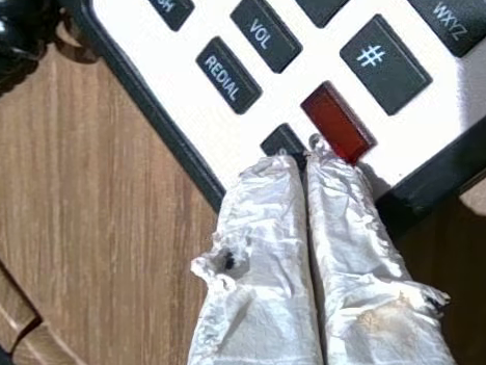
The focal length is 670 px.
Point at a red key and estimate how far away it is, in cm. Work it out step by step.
Position in the image: (336, 122)
Opposite edges: (312, 92), (362, 156)
Size in pixels = √((362 - 312)² + (156 - 92)²) = 81 px
Physical size ≈ 1.5 cm
Distance from the camera = focal length · physical size / size in pixels = 670 · 1.5 / 81 = 12.4 cm
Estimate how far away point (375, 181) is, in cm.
12.2
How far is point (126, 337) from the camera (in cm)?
20.9
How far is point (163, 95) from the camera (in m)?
0.145
